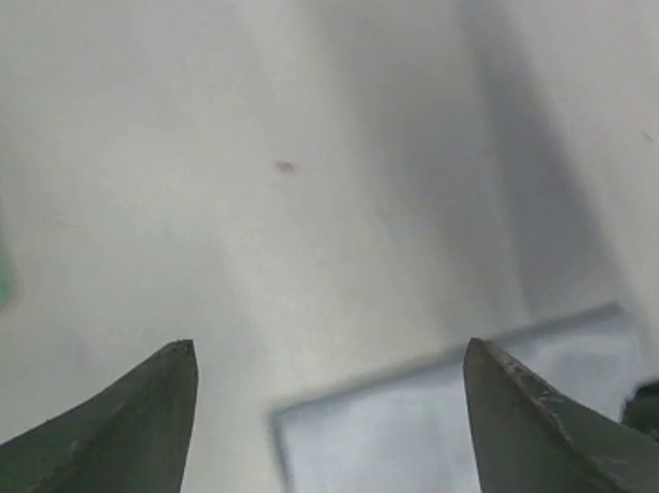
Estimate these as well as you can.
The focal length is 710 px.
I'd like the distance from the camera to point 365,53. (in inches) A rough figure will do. around 9 in
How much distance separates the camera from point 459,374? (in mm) around 238 mm
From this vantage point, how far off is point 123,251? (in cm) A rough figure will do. around 21 cm
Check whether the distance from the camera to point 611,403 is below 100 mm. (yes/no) no
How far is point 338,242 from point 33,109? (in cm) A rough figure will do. around 10 cm
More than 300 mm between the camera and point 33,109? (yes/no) no
